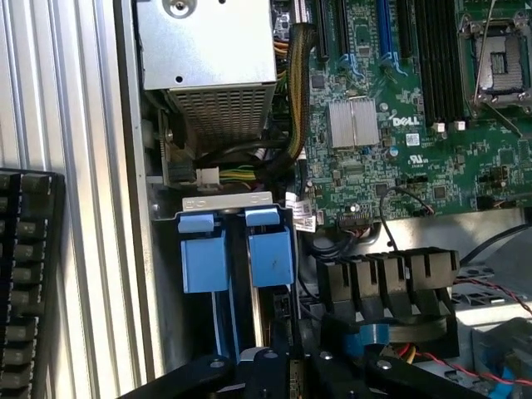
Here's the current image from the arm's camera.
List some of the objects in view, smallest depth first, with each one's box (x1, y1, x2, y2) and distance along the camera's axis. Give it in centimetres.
1. silver heatsink: [136, 0, 277, 151]; 15.1 cm
2. black keyboard: [0, 168, 65, 398]; 27.7 cm
3. silver heatsink: [328, 97, 380, 149]; 29.5 cm
4. black memory slot: [315, 0, 329, 62]; 29.7 cm
5. black memory slot: [336, 0, 351, 55]; 30.0 cm
6. black memory slot: [397, 0, 413, 58]; 30.7 cm
7. black memory slot: [415, 0, 436, 126]; 30.9 cm
8. green motherboard: [306, 0, 532, 228]; 31.2 cm
9. cpu socket: [459, 11, 532, 114]; 31.4 cm

